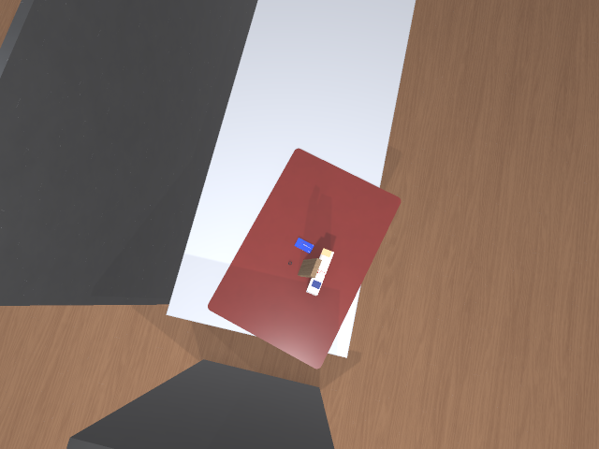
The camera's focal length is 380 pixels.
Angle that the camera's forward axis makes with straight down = 12°
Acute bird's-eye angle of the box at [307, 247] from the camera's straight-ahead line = 63°
